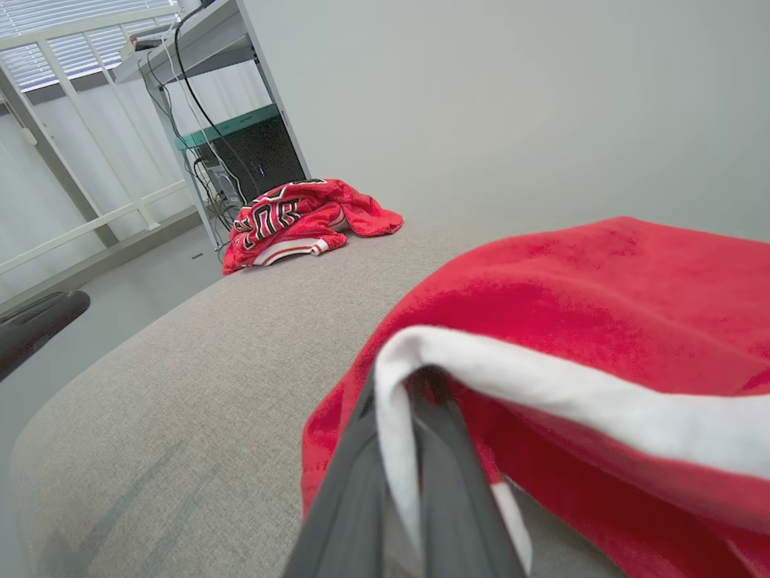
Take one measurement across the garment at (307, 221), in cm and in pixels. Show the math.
True span ~ 8.6 cm
Edges: (299, 181), (314, 254)
Span in pixels = sqrt((314 - 299)**2 + (254 - 181)**2) = 75 px
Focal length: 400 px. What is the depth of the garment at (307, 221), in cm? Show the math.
Distance from the camera = focal length * true span / span in pixels = 400 * 8.6 / 75 = 45.9 cm
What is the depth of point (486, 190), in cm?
70.5
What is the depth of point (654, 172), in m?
0.527
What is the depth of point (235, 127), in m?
1.393
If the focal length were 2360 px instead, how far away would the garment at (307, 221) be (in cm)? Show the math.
Distance from the camera = focal length * true span / span in pixels = 2360 * 8.6 / 75 = 270.6 cm
